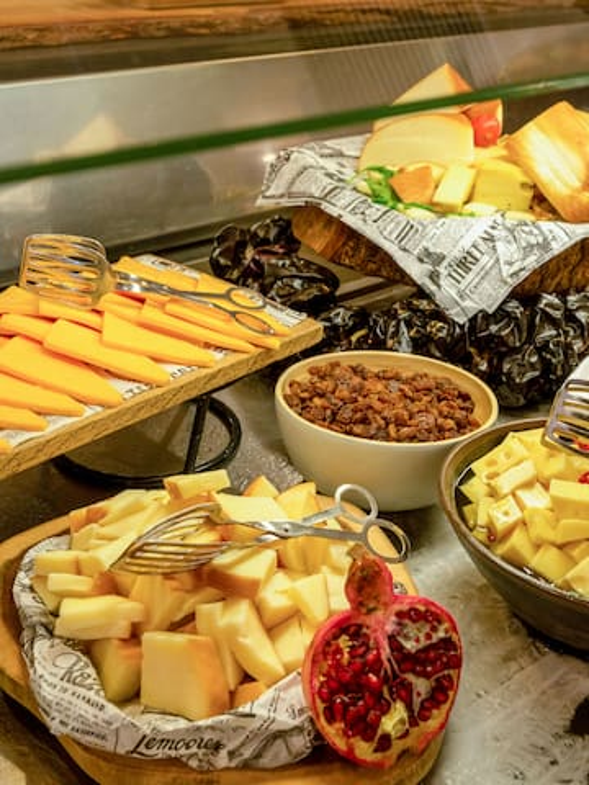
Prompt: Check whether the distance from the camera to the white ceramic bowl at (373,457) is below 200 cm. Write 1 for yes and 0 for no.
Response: 1

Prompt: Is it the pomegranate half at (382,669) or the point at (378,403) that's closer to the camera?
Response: The pomegranate half at (382,669), it seems.

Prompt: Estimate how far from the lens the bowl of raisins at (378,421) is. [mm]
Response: I'd say 1085 mm.

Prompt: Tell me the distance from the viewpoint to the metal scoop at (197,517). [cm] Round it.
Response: It's 89 cm away.

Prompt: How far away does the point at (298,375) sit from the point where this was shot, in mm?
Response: Its depth is about 1156 mm.

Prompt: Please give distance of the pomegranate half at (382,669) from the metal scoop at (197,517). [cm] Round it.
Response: Straight line: 14 cm.

